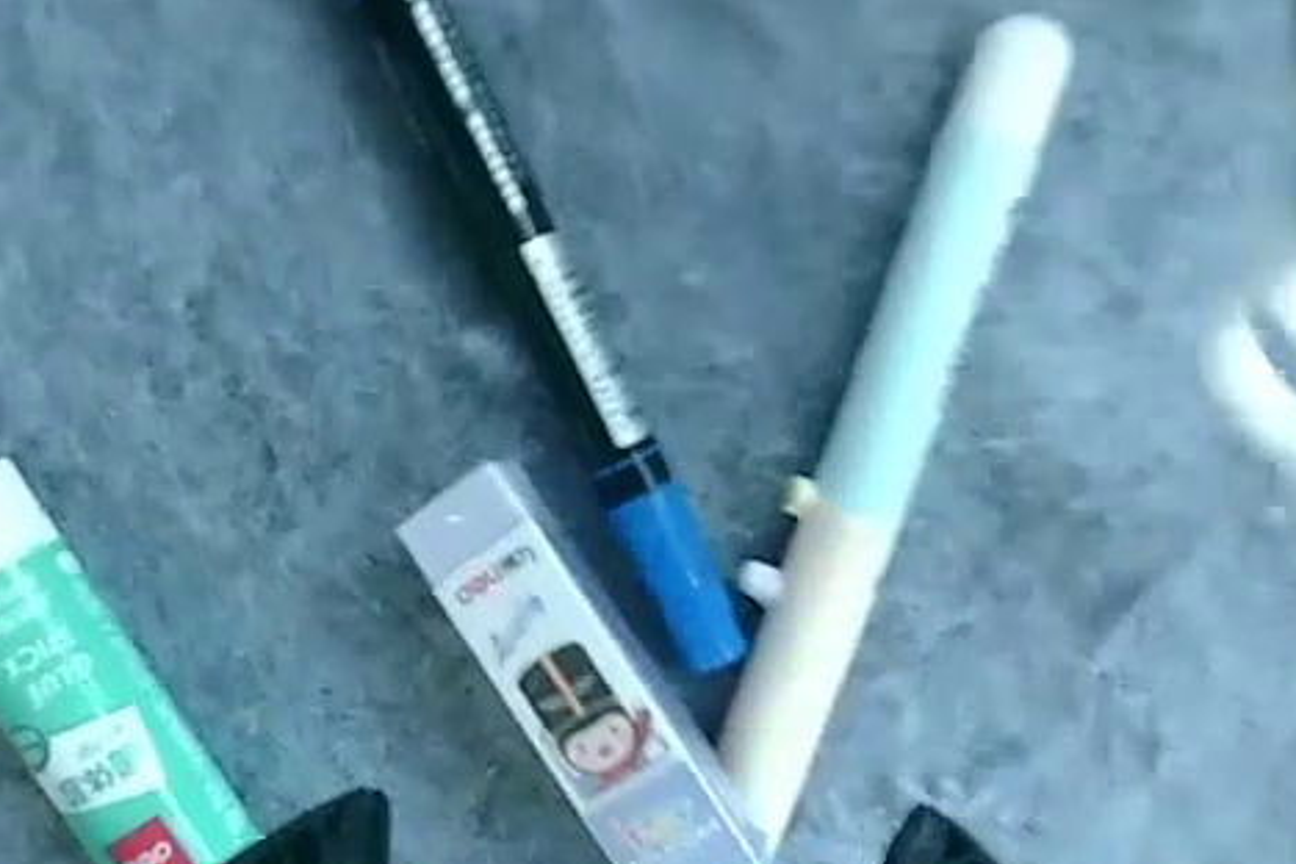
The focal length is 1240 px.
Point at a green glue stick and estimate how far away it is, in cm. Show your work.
Pixel: (56, 679)
Edge pixels: (0, 729), (129, 638)
Size in the image = √((129 - 0)² + (729 - 638)²) = 158 px
Physical size ≈ 1.9 cm
Distance = focal length × physical size / size in the image = 1240 × 1.9 / 158 = 14.9 cm
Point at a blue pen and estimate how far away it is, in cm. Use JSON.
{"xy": [527, 264], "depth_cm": 15.9}
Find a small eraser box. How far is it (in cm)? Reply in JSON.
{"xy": [582, 693], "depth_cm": 15.9}
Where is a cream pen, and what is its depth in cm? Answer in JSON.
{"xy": [873, 486], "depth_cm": 16.2}
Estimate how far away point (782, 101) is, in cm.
16.5
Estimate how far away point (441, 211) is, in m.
0.165
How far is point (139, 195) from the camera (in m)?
0.164
